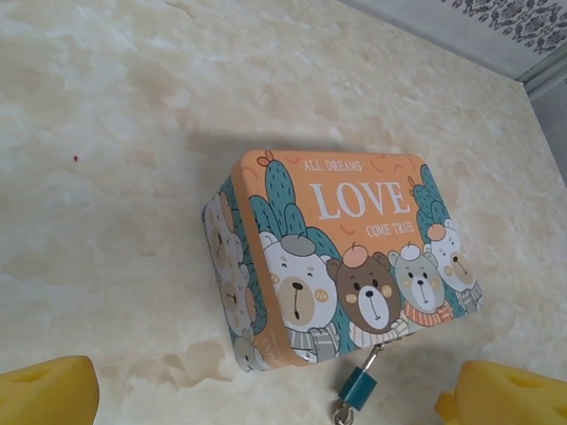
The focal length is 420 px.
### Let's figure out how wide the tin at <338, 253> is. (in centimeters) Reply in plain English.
About 12.7 centimetres.

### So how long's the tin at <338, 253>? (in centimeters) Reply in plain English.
I'd put the tin at <338, 253> at 18.5 centimetres.

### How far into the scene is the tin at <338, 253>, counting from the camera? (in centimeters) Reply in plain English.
About 25.3 centimetres from the camera.

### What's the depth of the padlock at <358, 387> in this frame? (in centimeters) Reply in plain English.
I'd estimate 28.9 centimetres.

